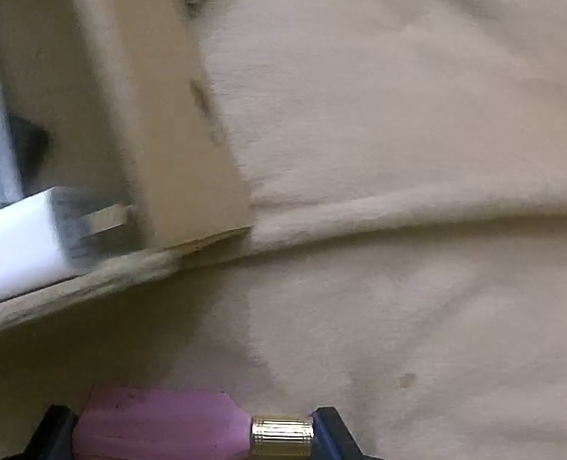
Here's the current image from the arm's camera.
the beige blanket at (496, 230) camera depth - 12.6 cm
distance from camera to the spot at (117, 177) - 14.2 cm
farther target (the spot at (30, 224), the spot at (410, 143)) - The spot at (410, 143)
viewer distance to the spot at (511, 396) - 11.3 cm
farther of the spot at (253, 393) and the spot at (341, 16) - The spot at (341, 16)
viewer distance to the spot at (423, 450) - 11.2 cm
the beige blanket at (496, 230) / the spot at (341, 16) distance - 9.0 cm
